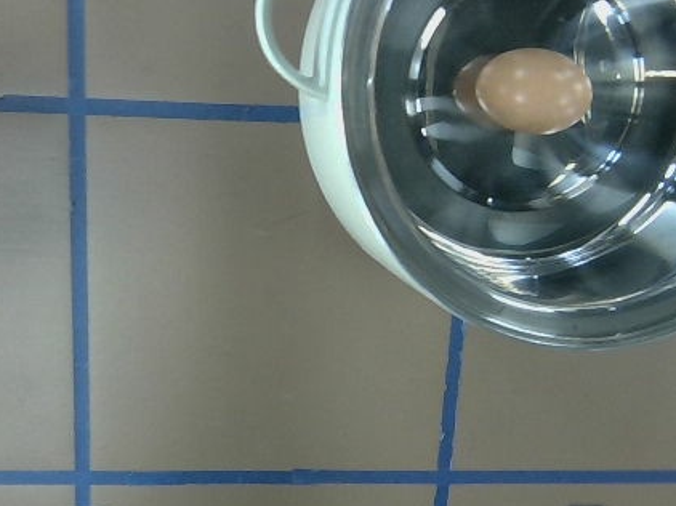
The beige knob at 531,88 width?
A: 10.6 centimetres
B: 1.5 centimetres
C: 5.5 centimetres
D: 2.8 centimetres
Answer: C
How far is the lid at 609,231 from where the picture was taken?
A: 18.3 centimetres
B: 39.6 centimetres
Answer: B
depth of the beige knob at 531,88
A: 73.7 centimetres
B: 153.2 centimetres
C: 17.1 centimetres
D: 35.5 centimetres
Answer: D
